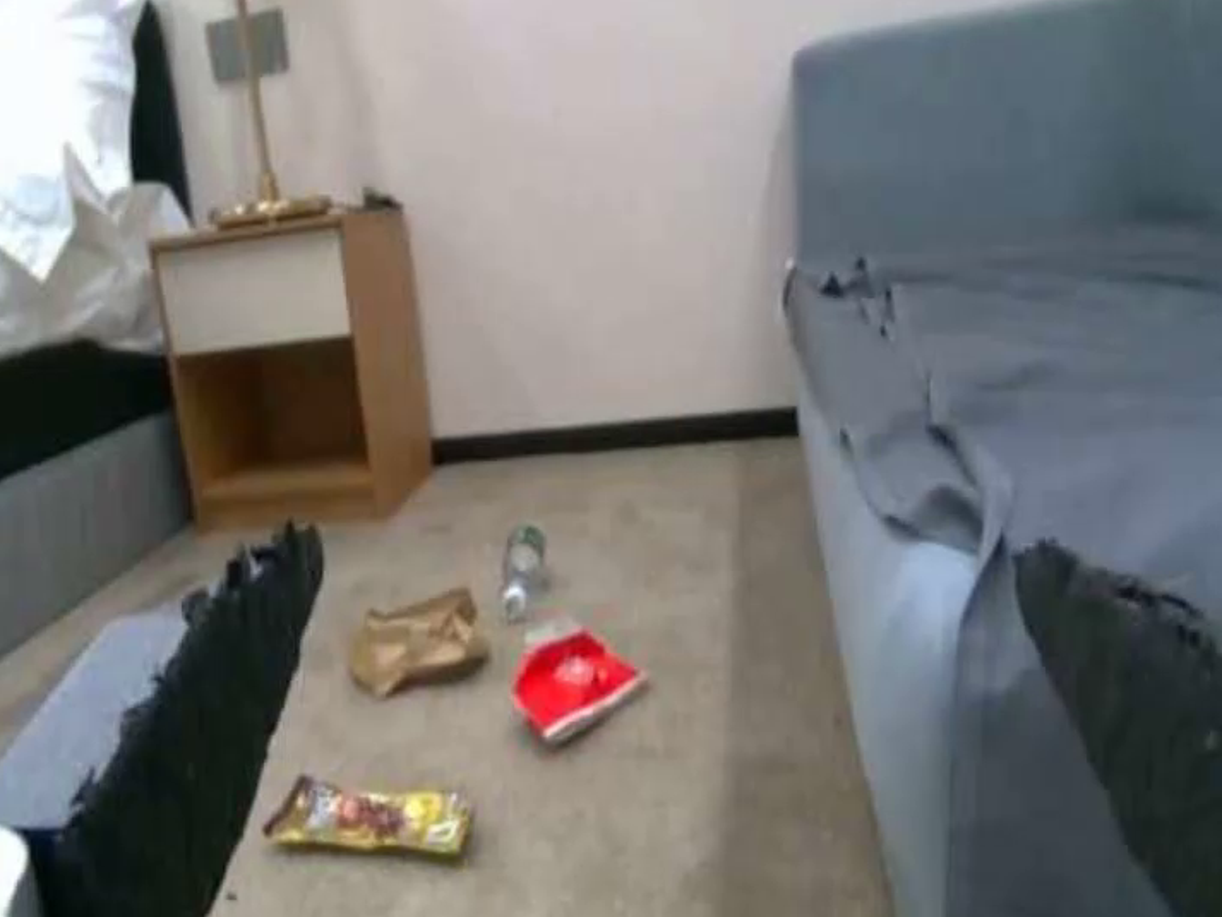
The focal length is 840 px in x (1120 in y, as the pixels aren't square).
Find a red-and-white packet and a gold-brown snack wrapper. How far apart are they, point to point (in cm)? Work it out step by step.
Red-and-white packet: pixel (573, 679), depth ≈ 94.5 cm
Gold-brown snack wrapper: pixel (431, 640), depth ≈ 105.3 cm
Difference across the image ≈ 18.4 cm
Depth difference = 105.3 - 94.5 = 10.8 cm
Distance = √(difference across the image² + depth difference²) = √(18.4² + 10.8²) = 21.3 cm
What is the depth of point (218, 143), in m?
1.844
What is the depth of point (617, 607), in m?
1.182
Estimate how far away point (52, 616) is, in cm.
136.1
